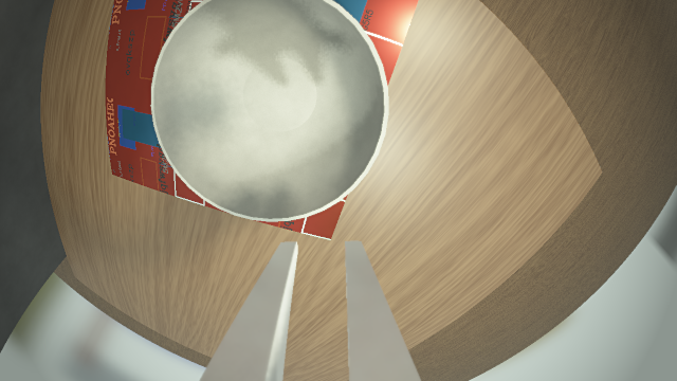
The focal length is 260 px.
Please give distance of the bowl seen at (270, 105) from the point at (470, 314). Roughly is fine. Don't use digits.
two thousand five hundred eighty millimetres
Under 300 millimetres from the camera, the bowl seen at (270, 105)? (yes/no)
yes
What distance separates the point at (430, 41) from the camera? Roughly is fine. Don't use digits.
one hundred ninety-nine millimetres
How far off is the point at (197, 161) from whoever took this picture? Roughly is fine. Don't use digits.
two hundred four millimetres
